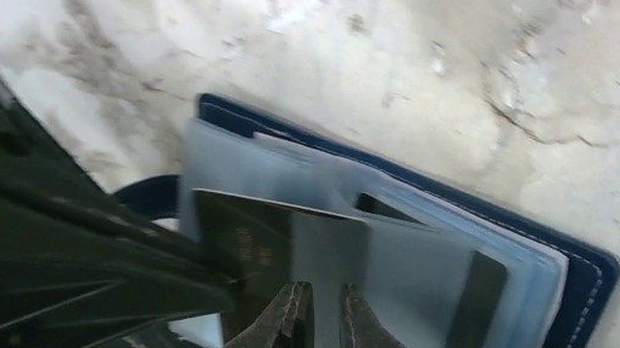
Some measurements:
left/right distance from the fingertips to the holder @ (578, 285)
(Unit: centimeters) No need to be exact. 7 centimeters right.
